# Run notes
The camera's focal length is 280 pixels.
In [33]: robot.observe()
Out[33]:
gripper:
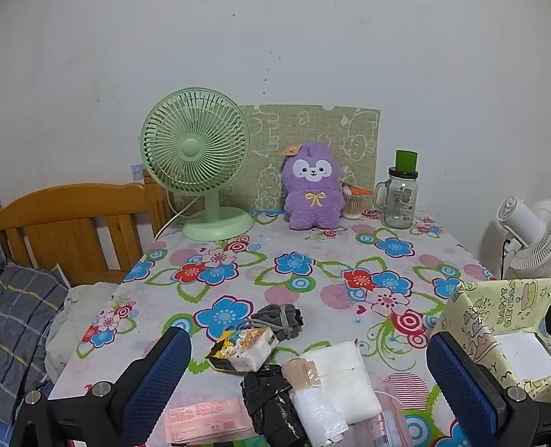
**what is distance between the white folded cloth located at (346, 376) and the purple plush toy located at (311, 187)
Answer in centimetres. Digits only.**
46.1

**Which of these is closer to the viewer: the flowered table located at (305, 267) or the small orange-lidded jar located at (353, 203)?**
flowered table

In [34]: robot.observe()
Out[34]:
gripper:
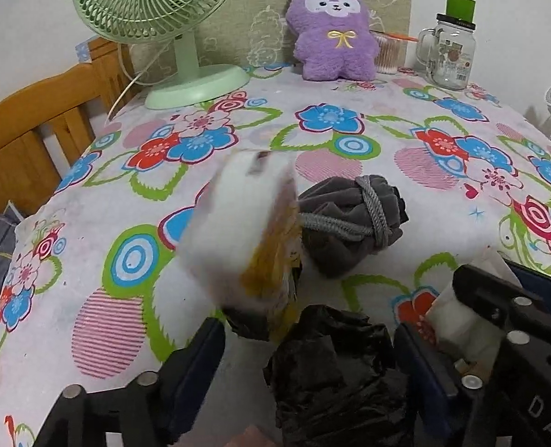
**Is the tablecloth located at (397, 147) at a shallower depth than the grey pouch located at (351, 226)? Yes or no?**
No.

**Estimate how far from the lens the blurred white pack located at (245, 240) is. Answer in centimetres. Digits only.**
7.3

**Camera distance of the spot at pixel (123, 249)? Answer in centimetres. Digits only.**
17.7

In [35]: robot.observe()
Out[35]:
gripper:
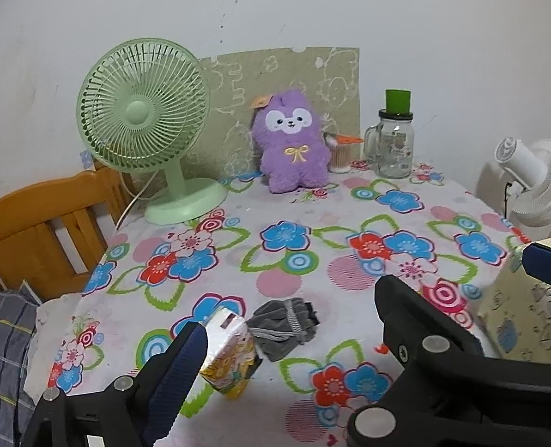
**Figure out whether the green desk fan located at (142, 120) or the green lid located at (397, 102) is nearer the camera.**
green desk fan

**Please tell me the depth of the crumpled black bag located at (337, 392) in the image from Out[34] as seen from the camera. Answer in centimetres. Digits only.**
7.9

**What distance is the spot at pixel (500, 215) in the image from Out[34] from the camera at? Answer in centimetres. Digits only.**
17.1

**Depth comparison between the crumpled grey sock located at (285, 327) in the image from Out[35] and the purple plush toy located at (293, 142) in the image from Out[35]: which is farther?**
purple plush toy

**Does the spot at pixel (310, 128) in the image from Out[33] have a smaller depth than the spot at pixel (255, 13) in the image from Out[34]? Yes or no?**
No.

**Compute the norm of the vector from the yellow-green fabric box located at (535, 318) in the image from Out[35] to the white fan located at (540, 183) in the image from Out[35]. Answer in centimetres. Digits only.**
68.6

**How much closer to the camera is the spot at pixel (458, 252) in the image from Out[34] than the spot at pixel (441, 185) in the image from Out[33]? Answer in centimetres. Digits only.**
58.7

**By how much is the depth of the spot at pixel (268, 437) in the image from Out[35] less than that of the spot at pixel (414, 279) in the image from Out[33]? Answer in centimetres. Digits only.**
26.6

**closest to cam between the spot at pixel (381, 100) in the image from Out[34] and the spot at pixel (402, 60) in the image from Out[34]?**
spot at pixel (381, 100) in the image from Out[34]

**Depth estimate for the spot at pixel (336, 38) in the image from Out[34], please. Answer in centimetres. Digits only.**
35.7

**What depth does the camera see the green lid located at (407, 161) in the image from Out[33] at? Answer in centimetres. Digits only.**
58.8

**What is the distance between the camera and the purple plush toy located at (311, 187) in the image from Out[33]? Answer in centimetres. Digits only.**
63.5

